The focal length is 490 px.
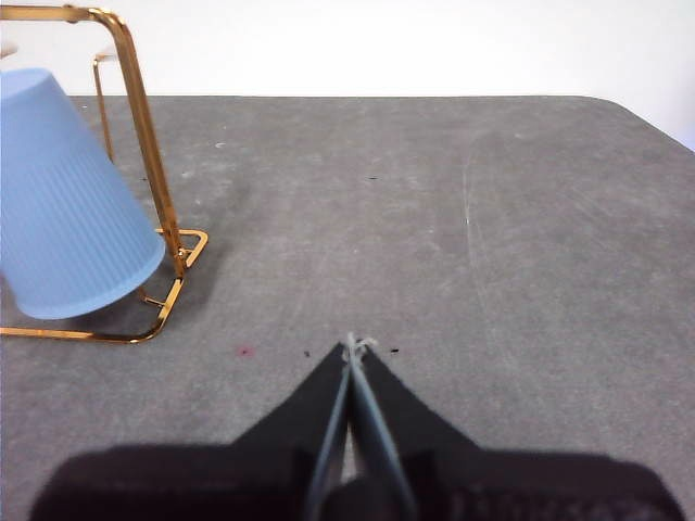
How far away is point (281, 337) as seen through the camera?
301 millimetres

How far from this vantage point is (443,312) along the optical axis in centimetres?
32.2

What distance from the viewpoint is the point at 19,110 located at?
0.210 metres

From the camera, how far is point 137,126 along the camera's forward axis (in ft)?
0.924

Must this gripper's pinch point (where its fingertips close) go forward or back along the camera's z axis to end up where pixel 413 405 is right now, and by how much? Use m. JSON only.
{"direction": "back", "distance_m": 0.040}

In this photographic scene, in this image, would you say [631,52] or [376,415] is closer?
[376,415]

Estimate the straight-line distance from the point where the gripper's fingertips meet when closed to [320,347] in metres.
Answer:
0.164

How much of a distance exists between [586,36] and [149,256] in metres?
0.661

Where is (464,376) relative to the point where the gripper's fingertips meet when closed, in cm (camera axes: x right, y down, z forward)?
(6.1, 4.1, 14.3)

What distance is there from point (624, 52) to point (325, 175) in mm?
493

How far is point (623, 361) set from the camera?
0.946 feet

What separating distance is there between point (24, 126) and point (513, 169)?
0.430 m

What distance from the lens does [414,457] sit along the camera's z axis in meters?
0.068

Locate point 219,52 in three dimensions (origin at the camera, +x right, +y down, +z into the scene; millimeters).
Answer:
(-187, -284, 675)

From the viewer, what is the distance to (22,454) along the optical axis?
23.1 cm

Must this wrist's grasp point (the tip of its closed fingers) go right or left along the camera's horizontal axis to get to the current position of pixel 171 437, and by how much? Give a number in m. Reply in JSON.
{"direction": "left", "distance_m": 0.091}

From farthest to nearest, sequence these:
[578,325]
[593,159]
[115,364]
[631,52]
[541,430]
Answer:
[631,52] → [593,159] → [578,325] → [115,364] → [541,430]

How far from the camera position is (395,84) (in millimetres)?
709

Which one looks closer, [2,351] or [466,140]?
[2,351]

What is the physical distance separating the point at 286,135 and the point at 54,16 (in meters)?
0.347

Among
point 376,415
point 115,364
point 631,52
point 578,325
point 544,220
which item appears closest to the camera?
point 376,415

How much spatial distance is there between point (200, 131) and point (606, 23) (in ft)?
1.821

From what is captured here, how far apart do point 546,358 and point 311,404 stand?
23.3 cm

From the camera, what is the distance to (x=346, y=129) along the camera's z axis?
60.3cm

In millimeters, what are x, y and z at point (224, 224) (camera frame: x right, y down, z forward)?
(-111, -29, 410)

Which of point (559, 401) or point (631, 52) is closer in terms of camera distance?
point (559, 401)

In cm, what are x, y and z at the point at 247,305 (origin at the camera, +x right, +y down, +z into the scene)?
(-7.2, 3.1, 32.5)
